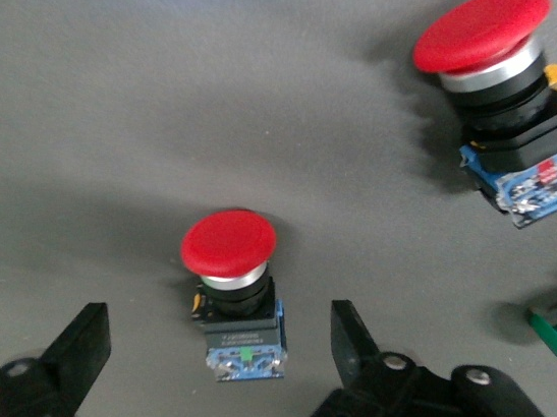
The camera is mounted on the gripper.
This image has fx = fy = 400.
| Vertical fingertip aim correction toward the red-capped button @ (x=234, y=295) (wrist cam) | up |
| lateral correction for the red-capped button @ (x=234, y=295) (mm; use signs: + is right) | 6 |
